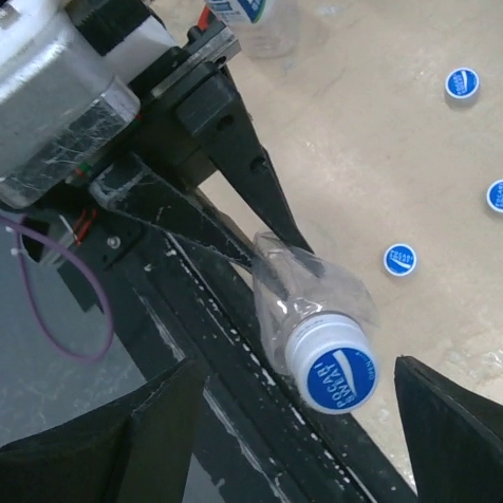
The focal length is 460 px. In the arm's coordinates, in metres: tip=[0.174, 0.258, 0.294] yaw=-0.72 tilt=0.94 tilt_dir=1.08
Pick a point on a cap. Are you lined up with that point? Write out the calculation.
Cap: at (334, 376)
Where the gripper would land if lowered vertically: (311, 365)
Offset right in the picture ≈ 0.007 m
Offset up in the picture ≈ -0.005 m
Picture right, in the arm's axes = (cos(yaw), sin(yaw)) = (cos(-0.72), sin(-0.72)) = (0.752, -0.659)
Picture up, in the arm's axes = (-sin(yaw), cos(yaw)) = (0.659, 0.752)
Move = offset right · picture right + offset up · picture up = 0.007 · (0.752, -0.659) + (-0.005) · (0.659, 0.752) = (0.002, -0.008) m
Target = tip + move = (0.174, 0.258) + (0.002, -0.008) = (0.176, 0.250) m
Length of the move = √(0.002² + (-0.008)²) = 0.008 m
Lined up (within 0.02 m)? 0.008 < 0.02, so yes
